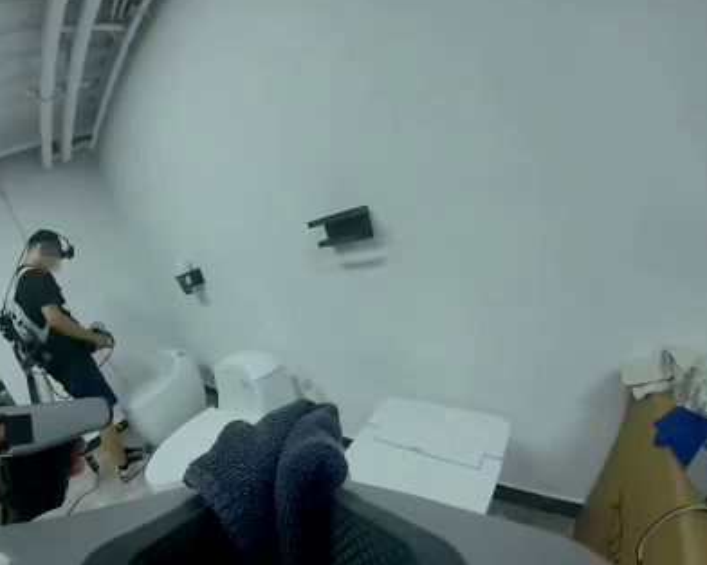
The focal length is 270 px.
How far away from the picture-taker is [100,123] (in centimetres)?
152.7

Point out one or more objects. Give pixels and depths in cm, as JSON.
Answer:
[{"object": "dark blue cloth", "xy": [282, 490], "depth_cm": 7.1}]

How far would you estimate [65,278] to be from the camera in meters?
1.518

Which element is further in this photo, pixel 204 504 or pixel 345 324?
pixel 345 324

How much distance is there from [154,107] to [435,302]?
175.6cm

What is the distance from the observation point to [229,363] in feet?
3.599

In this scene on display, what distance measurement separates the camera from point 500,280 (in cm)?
74.1

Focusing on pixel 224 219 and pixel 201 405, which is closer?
pixel 224 219

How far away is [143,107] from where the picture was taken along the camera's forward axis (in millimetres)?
1260

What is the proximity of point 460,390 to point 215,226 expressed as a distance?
131.2 cm

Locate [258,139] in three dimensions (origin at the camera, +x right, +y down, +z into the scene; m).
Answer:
(-0.329, -0.561, 0.980)

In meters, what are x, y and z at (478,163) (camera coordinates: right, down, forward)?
(0.317, -0.298, 0.686)

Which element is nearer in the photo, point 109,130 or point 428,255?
point 428,255

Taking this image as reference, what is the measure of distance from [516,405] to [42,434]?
1048 millimetres

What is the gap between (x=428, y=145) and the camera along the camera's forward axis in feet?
2.401

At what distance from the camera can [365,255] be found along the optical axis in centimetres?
93.4

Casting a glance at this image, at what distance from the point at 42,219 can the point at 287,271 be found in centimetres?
237.8

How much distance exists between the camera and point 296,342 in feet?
4.107
